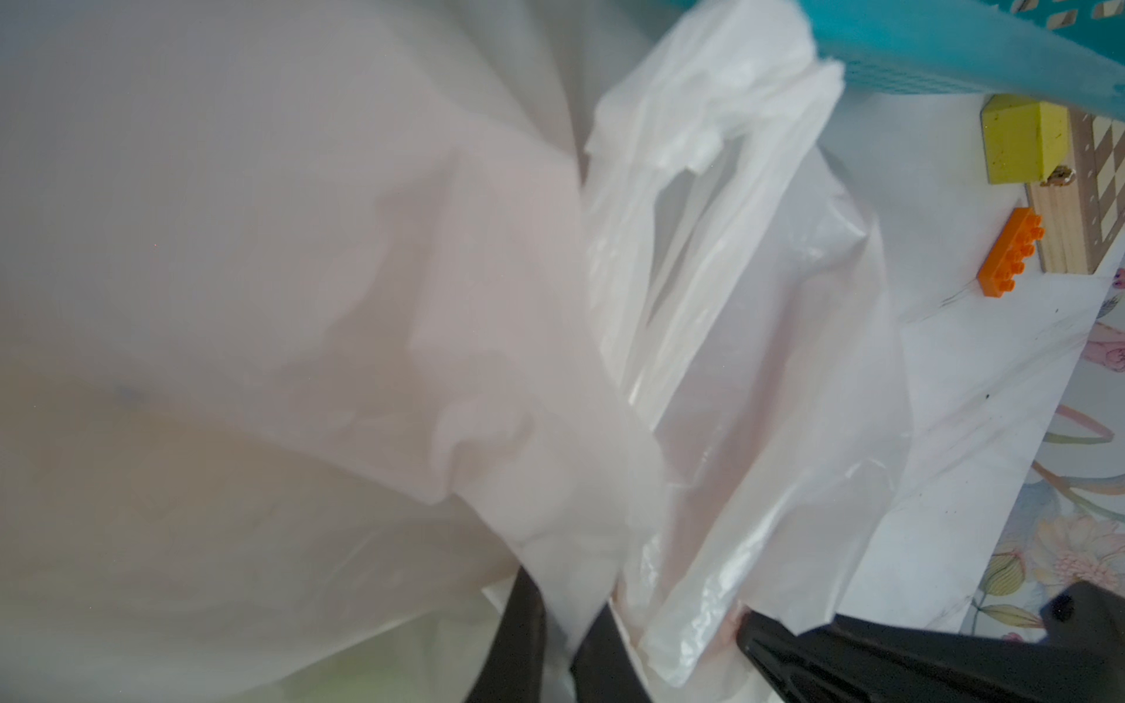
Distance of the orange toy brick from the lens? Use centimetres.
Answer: 32.5 centimetres
